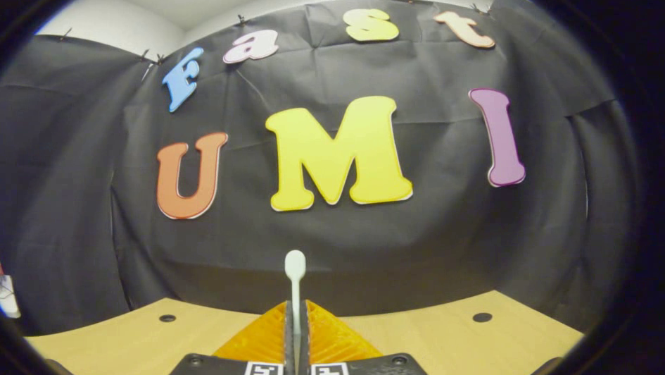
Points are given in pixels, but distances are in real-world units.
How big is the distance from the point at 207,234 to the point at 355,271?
1.407 feet

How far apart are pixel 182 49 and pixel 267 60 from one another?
605 millimetres

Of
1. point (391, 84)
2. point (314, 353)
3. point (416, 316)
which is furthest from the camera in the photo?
point (391, 84)

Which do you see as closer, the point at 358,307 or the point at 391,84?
the point at 358,307

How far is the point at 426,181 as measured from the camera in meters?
0.527

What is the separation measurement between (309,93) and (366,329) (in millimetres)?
744

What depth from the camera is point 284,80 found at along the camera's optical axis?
637 mm

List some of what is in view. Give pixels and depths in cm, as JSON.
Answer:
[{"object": "toothbrush", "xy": [295, 273], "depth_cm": 15.0}]

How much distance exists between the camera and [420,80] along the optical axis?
576mm

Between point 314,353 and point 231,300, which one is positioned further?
point 231,300

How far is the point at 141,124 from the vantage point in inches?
26.50

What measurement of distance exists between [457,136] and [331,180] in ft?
1.203

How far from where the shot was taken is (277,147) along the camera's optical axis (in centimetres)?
60.0

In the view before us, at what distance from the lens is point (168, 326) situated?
1.300 feet

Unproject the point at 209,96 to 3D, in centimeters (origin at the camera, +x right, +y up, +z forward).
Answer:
(-42.8, 38.4, 67.0)

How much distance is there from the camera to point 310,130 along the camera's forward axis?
23.33 inches

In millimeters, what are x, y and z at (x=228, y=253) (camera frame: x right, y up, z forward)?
(-283, -205, 550)

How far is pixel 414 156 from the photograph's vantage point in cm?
54.1
